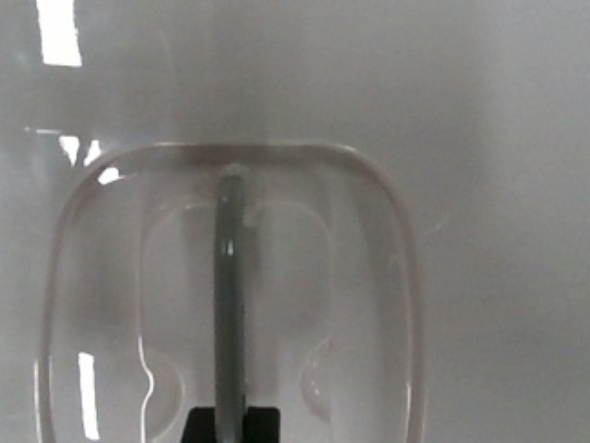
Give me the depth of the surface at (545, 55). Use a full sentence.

Relative to the camera, the surface at (545, 55) sits at a depth of 19.8 cm.

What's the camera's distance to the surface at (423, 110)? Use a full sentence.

Looking through the camera, the surface at (423, 110) is about 20.0 cm away.

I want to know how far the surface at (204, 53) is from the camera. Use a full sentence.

The range from the camera to the surface at (204, 53) is 18.9 cm.

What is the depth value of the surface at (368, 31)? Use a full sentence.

The surface at (368, 31) is at a depth of 19.3 cm.

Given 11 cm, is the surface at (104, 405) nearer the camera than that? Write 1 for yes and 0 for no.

0

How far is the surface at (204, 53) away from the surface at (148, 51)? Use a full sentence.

From the surface at (204, 53) to the surface at (148, 51) it is 1.5 cm.

